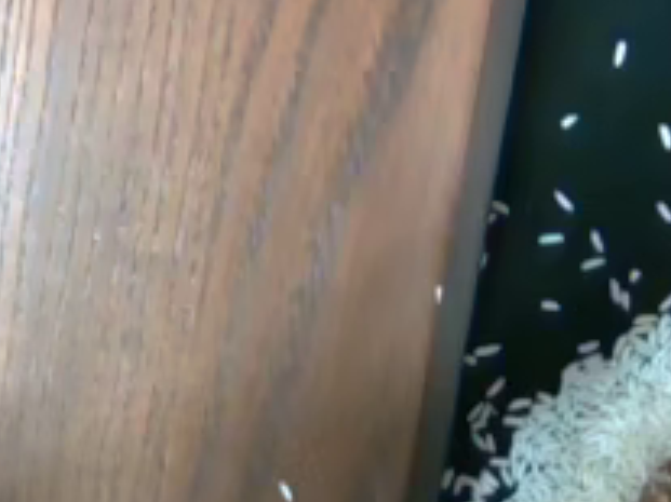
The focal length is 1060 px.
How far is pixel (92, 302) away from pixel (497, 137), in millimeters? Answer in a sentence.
The real-world distance between pixel (92, 302) and pixel (497, 137) is approximately 112 millimeters.

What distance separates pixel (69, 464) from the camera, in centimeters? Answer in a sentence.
From the viewpoint of this photo, pixel (69, 464) is 28 centimeters away.

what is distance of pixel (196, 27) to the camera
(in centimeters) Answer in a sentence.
Relative to the camera, pixel (196, 27) sits at a depth of 28 centimeters.

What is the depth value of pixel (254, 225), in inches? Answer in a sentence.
Measured from the camera, pixel (254, 225) is 11 inches away.

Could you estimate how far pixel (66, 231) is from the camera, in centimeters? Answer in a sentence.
The range from the camera to pixel (66, 231) is 28 centimeters.

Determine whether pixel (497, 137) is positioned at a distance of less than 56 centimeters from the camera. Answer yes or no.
yes

